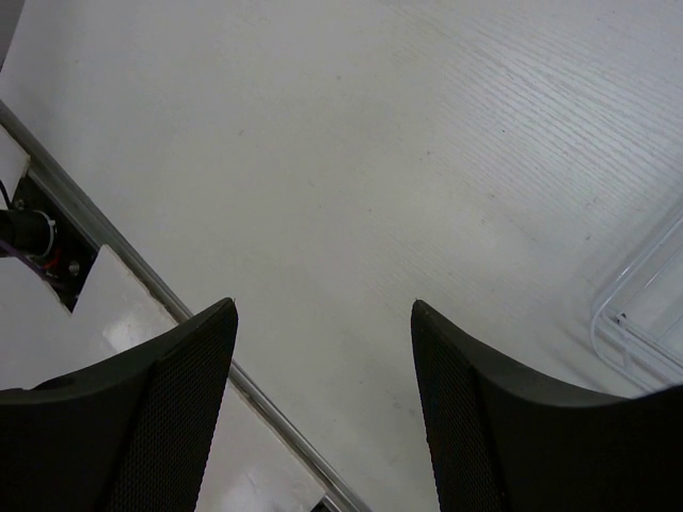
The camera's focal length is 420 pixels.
The lateral offset of the dish rack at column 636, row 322 from the gripper fingertips is 22.2 centimeters to the right.
The approach depth from the fingertips to the dish rack is about 7.7 centimeters.
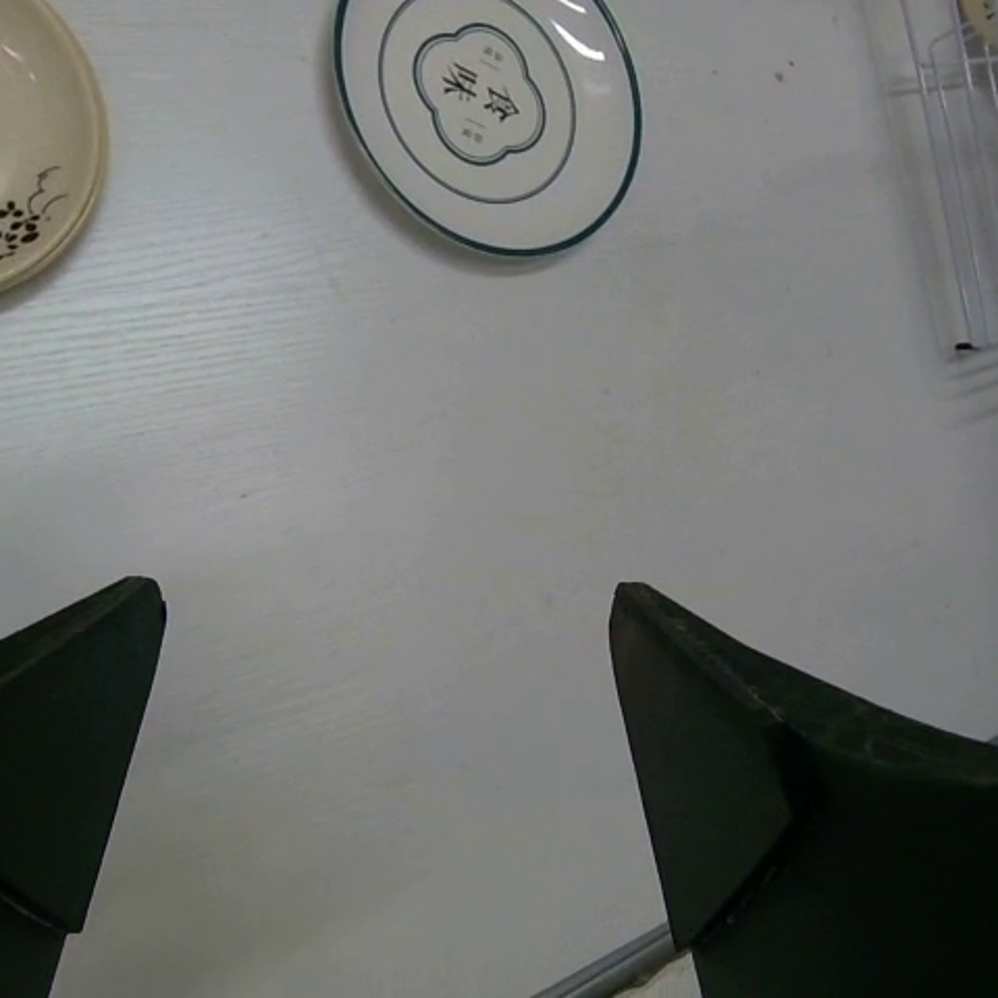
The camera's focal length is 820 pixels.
The lateral offset of the plate at column 493, row 109 from the gripper fingertips is 4.7 centimeters to the right.
The approach depth from the fingertips to the plate at column 493, row 109 is about 35.5 centimeters.
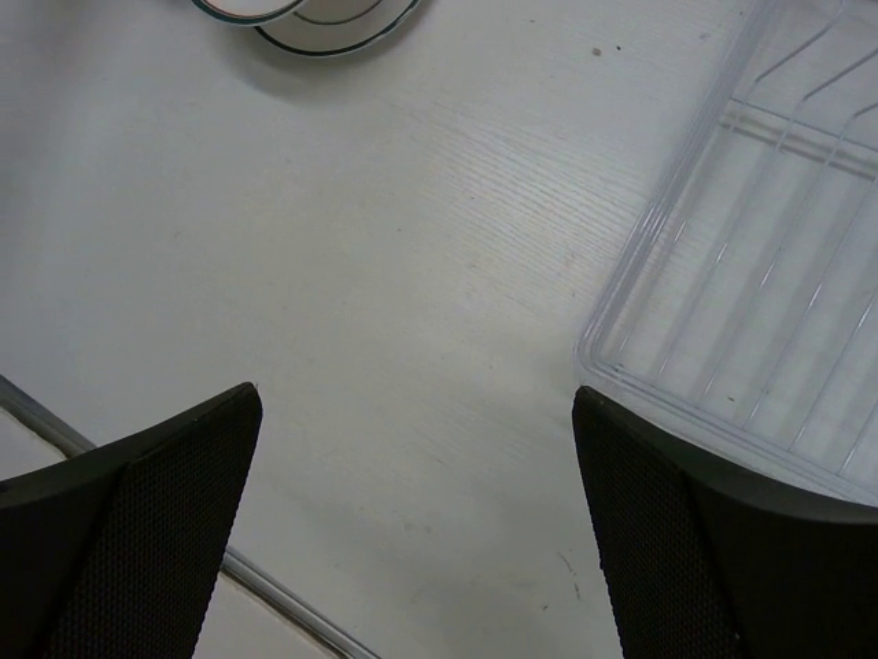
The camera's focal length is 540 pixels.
The lateral offset of the dish rack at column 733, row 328 from the gripper fingertips is 20.6 centimeters to the right.
The approach depth from the fingertips to the dish rack is about 15.5 centimeters.
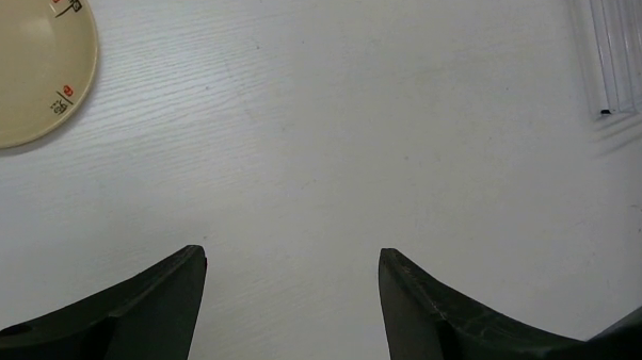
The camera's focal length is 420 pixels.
The lateral offset of the cream plate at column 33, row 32 from the gripper fingertips is 19.0 centimeters to the left.
The approach depth from the fingertips to the cream plate is about 20.3 centimeters.
